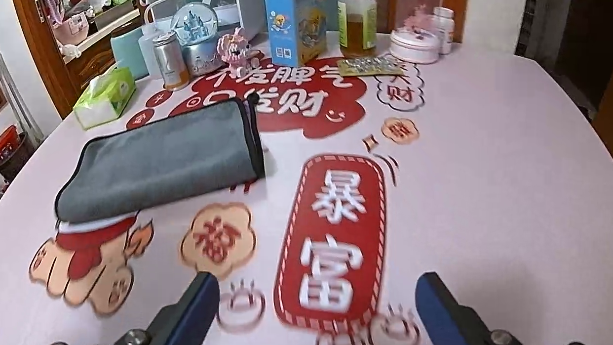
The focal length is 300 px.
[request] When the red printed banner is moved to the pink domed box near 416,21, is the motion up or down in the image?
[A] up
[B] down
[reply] A
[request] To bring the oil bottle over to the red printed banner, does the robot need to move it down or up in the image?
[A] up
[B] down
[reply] B
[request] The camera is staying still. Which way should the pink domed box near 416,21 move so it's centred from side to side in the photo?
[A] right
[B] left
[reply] B
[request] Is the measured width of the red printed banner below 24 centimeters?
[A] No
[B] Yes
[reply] B
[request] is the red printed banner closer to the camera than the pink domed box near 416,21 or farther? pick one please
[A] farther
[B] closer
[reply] B
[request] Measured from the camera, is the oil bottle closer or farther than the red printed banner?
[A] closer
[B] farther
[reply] B
